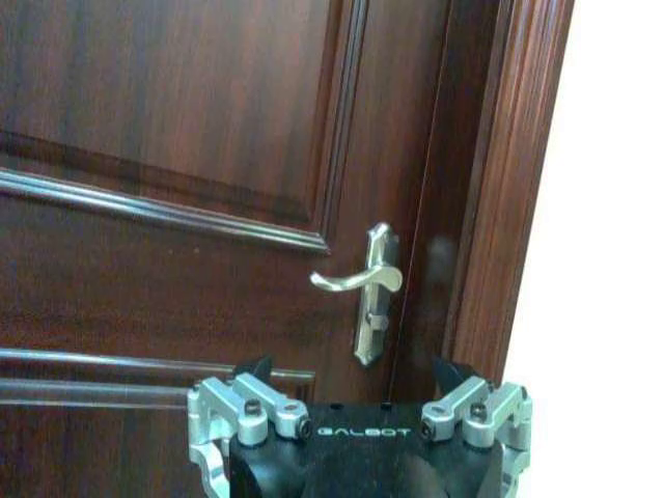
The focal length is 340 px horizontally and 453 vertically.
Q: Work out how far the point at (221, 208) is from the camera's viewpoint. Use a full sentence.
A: The range from the camera to the point at (221, 208) is 378 mm.
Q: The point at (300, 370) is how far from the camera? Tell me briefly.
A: The depth at the point at (300, 370) is 427 mm.
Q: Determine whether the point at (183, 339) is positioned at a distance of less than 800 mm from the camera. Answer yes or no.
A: yes
